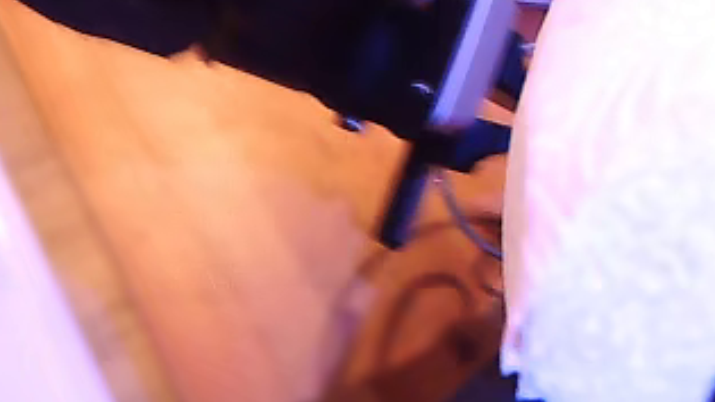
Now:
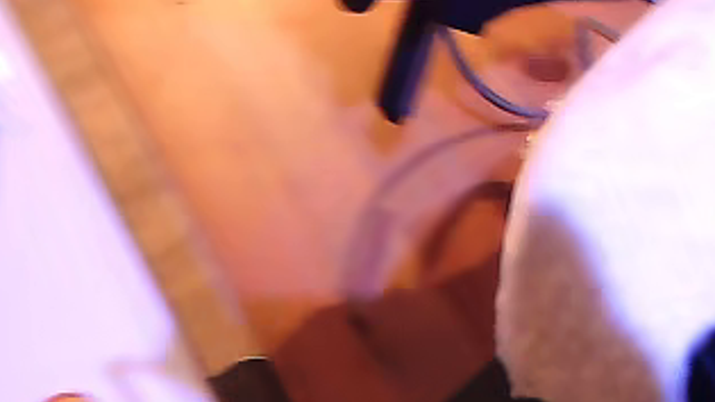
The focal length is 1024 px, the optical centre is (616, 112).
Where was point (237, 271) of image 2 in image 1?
out of view
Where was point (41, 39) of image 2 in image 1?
[34, 198]
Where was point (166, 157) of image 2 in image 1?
[146, 308]
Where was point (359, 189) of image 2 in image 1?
[329, 337]
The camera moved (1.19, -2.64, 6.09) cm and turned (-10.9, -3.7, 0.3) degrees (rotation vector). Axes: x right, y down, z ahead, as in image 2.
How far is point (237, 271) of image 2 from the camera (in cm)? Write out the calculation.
Match in image 1: out of view, so can't triangulate
Depth by eye ≈ 52.3 cm
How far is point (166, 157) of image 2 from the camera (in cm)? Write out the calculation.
Match in image 1: (146, 308)
Lens distortion: small
Without the rotation = (146, 308) rotated by (10.9, 3.7, -0.3) degrees = (232, 110)
Shift in x = 232 - 166 = 66 px
Pixels from centre = 232 - 616 = -384 px
Depth = (focal length × move right - pixels from centre × move ahead) / shift = (1024 × 1.19 - (-384) × 6.09) / 66 = (1218.56 - (-2338.56)) / 66 = 3557.12 / 66 = 53.9 cm
